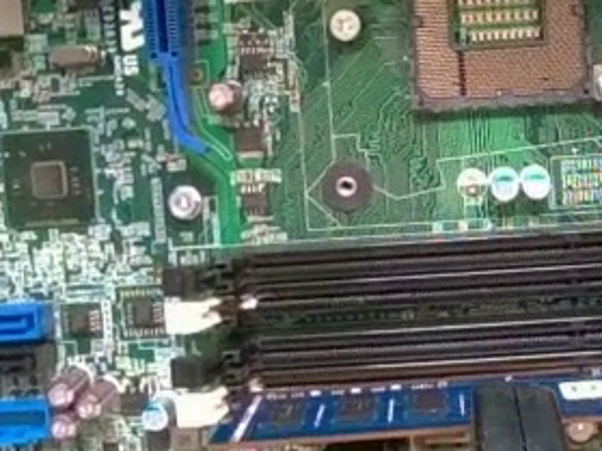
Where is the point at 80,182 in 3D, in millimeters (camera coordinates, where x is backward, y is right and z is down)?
(-217, -52, -11)

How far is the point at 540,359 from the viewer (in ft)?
0.64

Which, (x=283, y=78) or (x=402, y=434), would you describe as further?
(x=283, y=78)

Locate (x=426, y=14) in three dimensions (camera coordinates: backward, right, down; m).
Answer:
(-0.195, 0.029, -0.049)

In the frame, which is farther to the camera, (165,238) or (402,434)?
(165,238)

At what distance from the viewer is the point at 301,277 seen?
0.20m

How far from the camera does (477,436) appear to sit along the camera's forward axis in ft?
0.47

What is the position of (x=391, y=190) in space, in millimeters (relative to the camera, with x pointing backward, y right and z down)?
(-203, 22, -8)

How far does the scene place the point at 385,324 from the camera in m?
0.20

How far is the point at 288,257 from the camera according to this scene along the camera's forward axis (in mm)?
205

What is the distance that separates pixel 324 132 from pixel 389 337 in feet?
0.17

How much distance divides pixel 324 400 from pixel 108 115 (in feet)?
0.28

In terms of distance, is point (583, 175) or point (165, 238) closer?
point (583, 175)

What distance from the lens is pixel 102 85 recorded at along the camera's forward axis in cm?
21.3

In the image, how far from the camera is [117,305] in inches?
8.69

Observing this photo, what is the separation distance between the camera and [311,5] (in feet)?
0.66

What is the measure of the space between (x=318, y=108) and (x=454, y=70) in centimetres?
3.4

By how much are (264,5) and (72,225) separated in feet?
0.23

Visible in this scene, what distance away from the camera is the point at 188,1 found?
0.671 ft

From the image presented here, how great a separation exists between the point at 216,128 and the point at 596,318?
10.0cm

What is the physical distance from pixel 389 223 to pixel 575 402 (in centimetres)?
6.1
